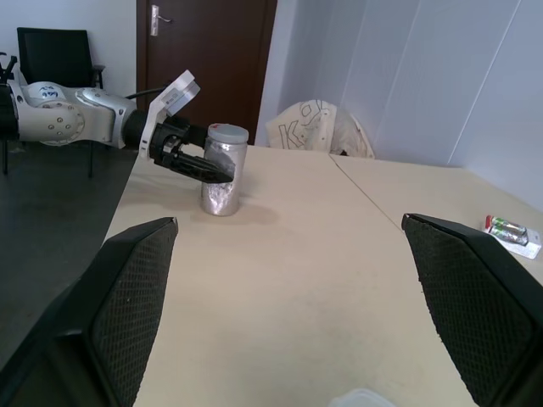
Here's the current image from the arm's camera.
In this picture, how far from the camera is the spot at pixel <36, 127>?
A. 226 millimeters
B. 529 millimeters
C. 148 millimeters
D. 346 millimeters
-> D
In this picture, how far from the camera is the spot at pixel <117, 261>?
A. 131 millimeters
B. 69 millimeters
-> B
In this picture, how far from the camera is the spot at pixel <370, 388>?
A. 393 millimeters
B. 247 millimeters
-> B
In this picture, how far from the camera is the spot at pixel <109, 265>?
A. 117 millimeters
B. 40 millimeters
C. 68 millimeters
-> C
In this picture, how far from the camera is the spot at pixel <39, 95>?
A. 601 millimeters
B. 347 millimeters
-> B
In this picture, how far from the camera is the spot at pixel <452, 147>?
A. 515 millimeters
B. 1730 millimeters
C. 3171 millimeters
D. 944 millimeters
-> D
